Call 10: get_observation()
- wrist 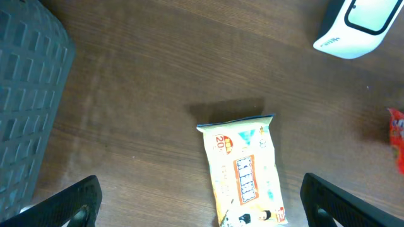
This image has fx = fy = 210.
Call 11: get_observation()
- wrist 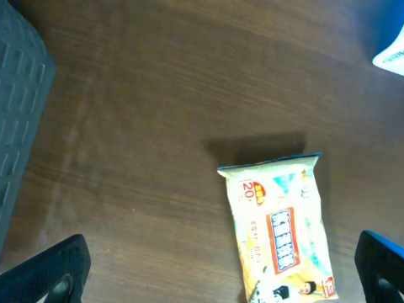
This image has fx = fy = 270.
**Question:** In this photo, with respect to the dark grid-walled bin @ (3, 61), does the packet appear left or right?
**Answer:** right

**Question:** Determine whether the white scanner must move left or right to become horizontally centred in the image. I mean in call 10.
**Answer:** left

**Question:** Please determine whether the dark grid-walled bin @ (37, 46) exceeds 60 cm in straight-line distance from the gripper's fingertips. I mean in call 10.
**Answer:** no

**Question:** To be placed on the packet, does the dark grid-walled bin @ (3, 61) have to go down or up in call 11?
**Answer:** down

